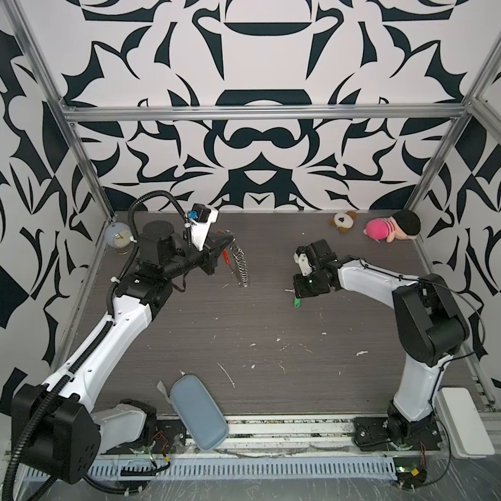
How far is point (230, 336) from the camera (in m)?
0.92
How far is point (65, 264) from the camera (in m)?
1.00
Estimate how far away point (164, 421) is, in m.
0.77
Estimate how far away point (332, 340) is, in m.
0.92
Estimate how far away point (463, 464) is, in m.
0.71
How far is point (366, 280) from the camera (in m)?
0.63
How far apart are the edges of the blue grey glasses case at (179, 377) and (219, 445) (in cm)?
18.5
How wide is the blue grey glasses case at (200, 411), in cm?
8.2
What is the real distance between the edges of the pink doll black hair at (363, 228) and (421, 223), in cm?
19.5
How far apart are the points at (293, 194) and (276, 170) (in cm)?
13.6
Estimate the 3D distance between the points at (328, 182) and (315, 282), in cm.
49.6
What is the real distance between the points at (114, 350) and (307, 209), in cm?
96.9
